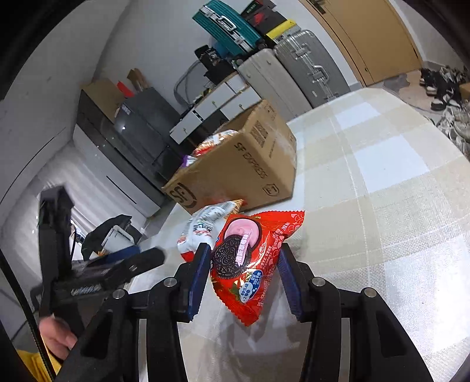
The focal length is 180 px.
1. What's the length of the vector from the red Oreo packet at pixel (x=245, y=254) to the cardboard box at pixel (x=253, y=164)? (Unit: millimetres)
128 millimetres.
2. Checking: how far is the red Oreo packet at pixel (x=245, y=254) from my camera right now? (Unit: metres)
0.116 metres.
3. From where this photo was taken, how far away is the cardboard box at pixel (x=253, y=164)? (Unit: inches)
8.5 inches.
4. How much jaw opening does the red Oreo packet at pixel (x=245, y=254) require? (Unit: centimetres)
4.6 centimetres.
